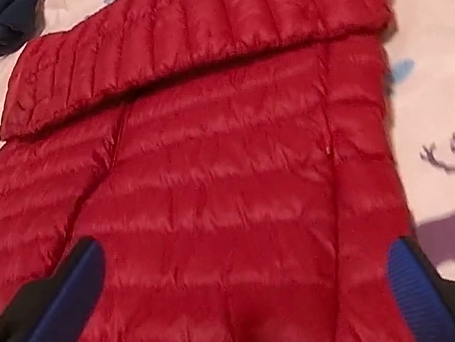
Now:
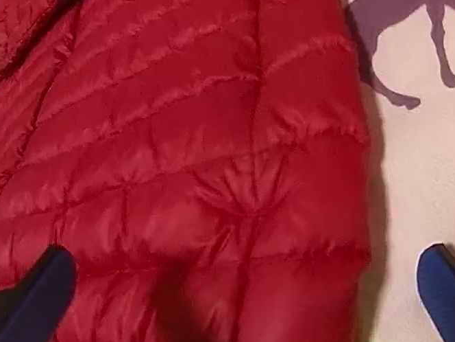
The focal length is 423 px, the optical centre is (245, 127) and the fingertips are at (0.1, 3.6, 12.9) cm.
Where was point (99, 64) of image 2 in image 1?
[158, 203]
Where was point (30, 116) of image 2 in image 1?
[63, 219]
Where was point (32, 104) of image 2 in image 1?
[64, 204]
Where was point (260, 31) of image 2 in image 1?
[339, 240]
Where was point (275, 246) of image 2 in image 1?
out of view
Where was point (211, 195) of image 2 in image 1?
out of view
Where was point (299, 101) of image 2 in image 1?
[374, 326]
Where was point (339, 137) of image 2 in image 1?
out of view
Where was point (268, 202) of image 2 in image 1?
out of view
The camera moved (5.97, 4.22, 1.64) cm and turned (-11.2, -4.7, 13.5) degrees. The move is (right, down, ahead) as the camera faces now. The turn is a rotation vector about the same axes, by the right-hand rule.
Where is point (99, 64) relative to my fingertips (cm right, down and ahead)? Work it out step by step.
Same point in image 1: (158, 203)
Lens distortion: small
Without the rotation = (158, 203) rotated by (11.2, 4.7, -13.5) degrees = (205, 133)
Parallax in x = 205 − 99 = 106 px
Pixels from centre = 205 − 245 = -40 px
Depth = (focal length × move right − pixels from centre × move ahead) ÷ parallax = (423 × 5.97 − (-40) × 1.64) ÷ 106 = (2525.31 − (-65.6)) ÷ 106 = 2590.91 ÷ 106 = 24.4 cm
Right of the camera ≈ -8.9 cm
Down from the camera ≈ -3.8 cm
Offset = (right, down, depth) − fingertips = (-8.9, -3.8, 24.4) − (0.1, 3.6, 12.9) = (-9.0, -7.4, 11.5) cm
Would the fingertips close on that exact spot? no
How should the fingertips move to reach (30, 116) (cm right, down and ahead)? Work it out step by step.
Same point in image 1: (63, 219)
Lens distortion: too large to triangulate
Depth ≈ 27.0 cm
Right of the camera ≈ -15.2 cm
Down from the camera ≈ -0.8 cm
Offset = (right, down, depth) − fingertips = (-15.2, -0.8, 27.0) − (0.1, 3.6, 12.9) = (-15.3, -4.4, 14.1) cm
Would the fingertips close on that exact spot? no
